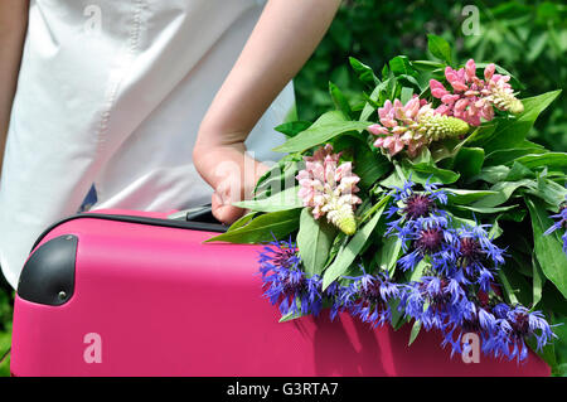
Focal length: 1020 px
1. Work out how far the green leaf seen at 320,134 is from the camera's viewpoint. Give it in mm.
It's 944mm away.
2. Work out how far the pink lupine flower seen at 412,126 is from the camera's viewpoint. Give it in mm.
It's 918mm away.
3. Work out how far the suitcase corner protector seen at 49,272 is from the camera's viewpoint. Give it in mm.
It's 962mm away.
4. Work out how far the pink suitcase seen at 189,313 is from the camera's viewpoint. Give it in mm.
It's 939mm away.
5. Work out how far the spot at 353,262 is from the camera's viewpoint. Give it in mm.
It's 923mm away.
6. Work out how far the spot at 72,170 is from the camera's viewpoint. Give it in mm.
It's 1121mm away.
